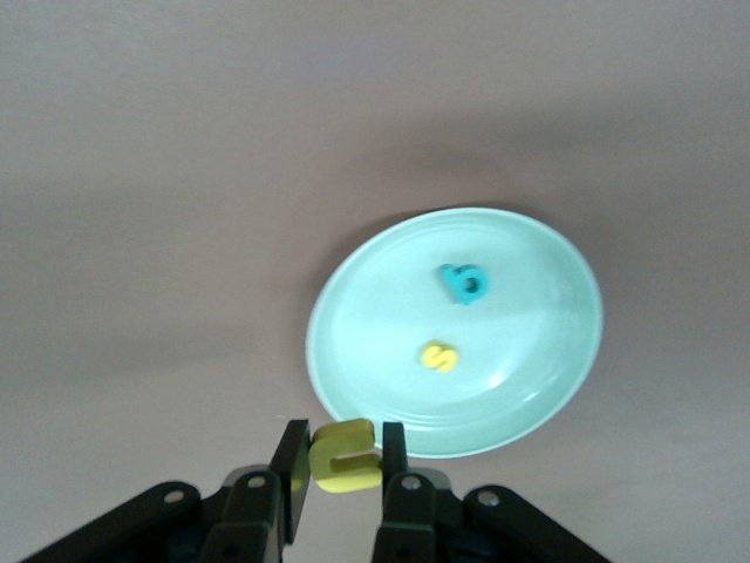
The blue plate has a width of one hundred ninety-five millimetres.
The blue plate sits three hundred thirty-one millimetres from the camera.
